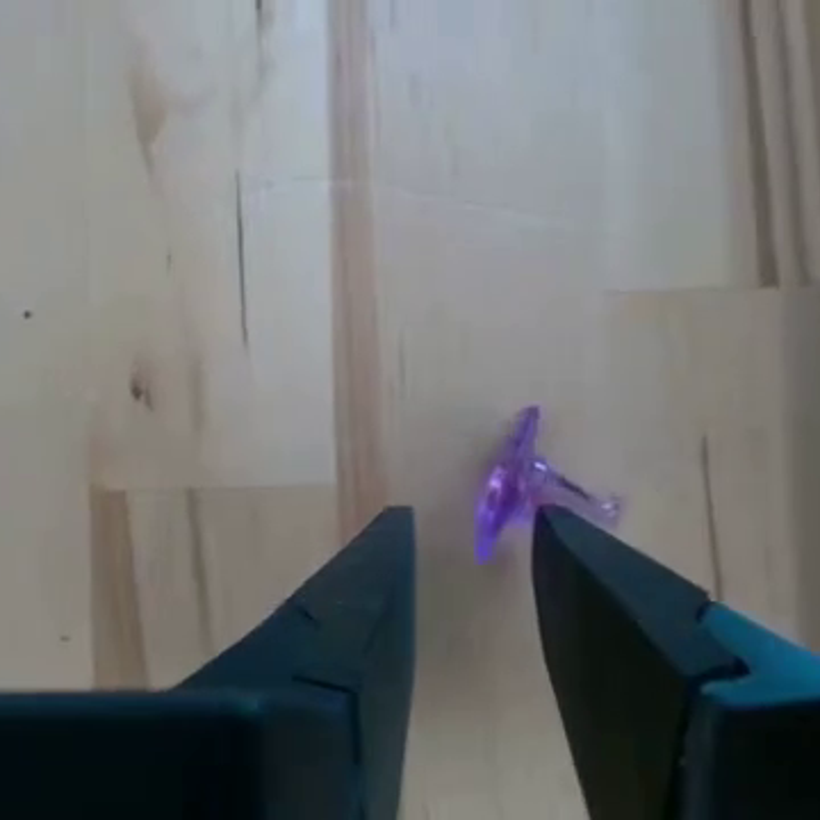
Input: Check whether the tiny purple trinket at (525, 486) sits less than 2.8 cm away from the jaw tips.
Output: yes
